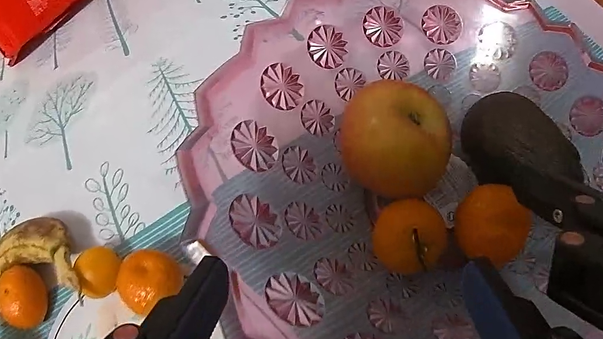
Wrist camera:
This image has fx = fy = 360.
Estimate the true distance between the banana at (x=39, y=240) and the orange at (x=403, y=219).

23.2 cm

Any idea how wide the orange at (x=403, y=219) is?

3.8 cm

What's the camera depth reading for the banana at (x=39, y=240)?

17.3 cm

